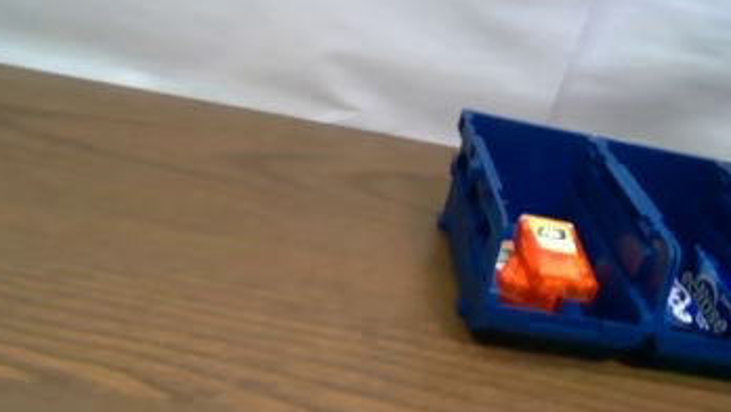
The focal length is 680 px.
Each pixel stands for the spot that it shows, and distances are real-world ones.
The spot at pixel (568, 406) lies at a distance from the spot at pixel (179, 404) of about 20.4 cm.
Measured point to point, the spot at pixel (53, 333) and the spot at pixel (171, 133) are 24.7 cm apart.
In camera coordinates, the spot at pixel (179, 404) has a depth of 30.7 cm.
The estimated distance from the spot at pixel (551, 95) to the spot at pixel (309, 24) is 22.6 cm.
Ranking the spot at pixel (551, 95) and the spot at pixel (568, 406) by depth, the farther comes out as the spot at pixel (551, 95).
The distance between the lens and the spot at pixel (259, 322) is 37.1 cm.
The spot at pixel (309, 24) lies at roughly 58.5 cm from the camera.
